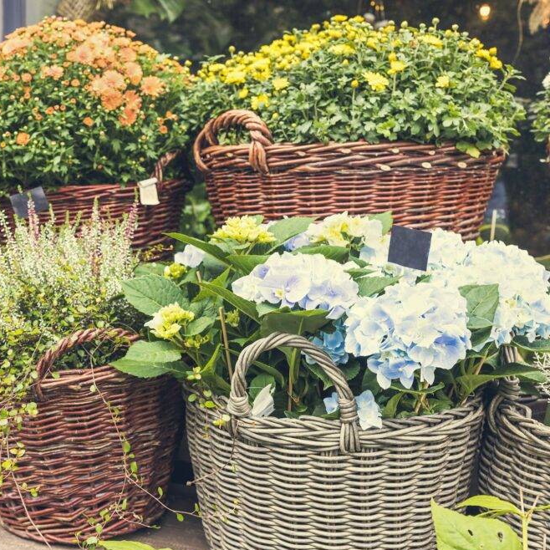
[request] camera to the surface at x=272, y=1 longer than camera to the brown wicker basket at x=342, y=179? Answer yes or no.
[reply] Yes.
[request] I want to know how far the green leafy plant at x=368, y=87 is from the camera. Report lengths in m. Just the number.
[reply] 1.70
[request] What's the range from the camera to the surface at x=99, y=358? Report lengths in m. Just the number.
[reply] 1.57
[request] Work out how far the surface at x=87, y=309 is from the camera's viewpoint. Report lengths in m. Just the number.
[reply] 1.56
[request] What's the distance between the brown wicker basket at x=342, y=179 and the green leafy plant at x=368, y=87? Report lengths in m. Just the number.
[reply] 0.14
